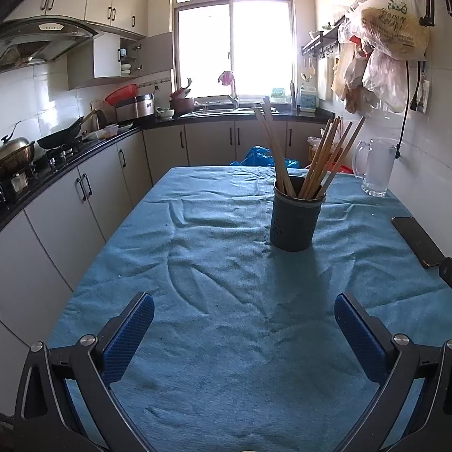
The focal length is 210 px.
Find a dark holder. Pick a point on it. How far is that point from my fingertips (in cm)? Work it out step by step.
Where the fingertips would meet: pixel (244, 287), depth ≈ 13.1 cm
Dark holder: pixel (293, 215), depth ≈ 30.6 cm
Forward = object depth - fingertip depth = 30.6 - 13.1 = 17.5 cm
Right of the fingertips ≈ 7.2 cm
Down from the fingertips ≈ -5.8 cm
Total distance = √(forward² + right² + down²) = √(17.5² + 7.2² + (-5.8)²) = 19.8 cm
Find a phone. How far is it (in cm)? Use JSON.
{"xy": [427, 251], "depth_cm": 32.2}
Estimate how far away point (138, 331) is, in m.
0.09
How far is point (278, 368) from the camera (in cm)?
19.8
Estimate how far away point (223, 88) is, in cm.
172.2
